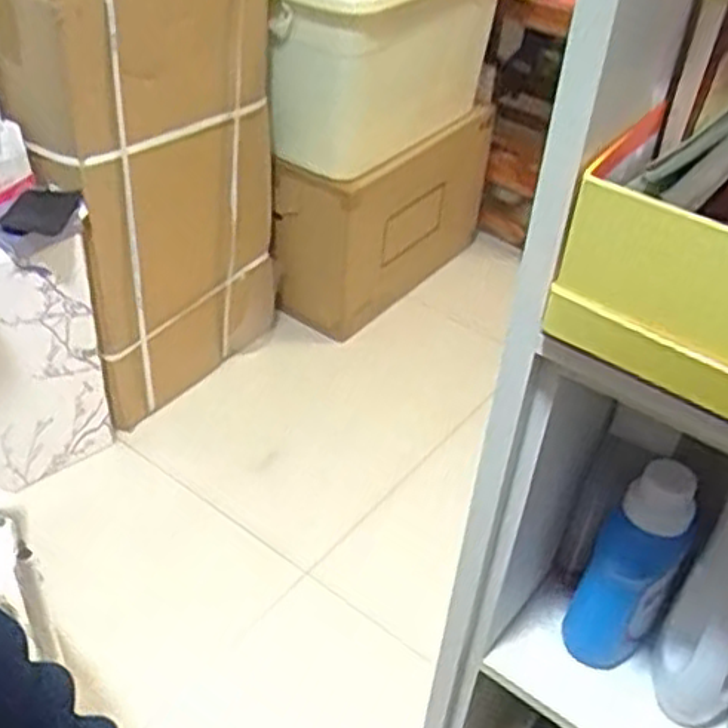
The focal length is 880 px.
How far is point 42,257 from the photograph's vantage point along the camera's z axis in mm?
1287

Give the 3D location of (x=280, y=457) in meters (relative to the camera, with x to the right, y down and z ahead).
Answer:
(-0.178, 0.199, 1.877)

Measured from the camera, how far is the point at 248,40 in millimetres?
1436

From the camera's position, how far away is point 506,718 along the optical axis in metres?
1.025

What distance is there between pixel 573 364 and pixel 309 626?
106.4cm

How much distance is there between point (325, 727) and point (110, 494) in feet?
1.913

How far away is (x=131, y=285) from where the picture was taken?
4.735 feet

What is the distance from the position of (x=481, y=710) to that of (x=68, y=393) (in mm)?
853

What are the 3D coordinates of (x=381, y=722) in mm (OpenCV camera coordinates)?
(29, 603, 1486)

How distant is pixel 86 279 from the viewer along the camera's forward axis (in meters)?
1.377

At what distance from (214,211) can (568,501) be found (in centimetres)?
99.1

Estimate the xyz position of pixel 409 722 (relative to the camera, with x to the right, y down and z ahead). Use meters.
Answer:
(0.074, 0.590, 1.458)

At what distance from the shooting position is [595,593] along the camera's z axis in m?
0.792

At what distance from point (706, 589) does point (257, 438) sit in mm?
1200

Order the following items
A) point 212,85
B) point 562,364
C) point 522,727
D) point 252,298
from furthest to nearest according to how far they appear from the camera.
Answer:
point 252,298
point 212,85
point 522,727
point 562,364

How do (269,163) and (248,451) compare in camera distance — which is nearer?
(269,163)

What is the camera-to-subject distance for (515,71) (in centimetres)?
227.4

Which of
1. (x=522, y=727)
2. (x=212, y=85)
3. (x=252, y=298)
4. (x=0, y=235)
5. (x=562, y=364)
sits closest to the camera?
(x=562, y=364)

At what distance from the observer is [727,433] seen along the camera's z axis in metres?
0.533

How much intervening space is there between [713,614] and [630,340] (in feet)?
1.336

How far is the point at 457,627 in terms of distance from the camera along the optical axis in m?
0.910

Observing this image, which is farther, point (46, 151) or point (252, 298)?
point (252, 298)

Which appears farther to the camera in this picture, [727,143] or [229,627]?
[229,627]
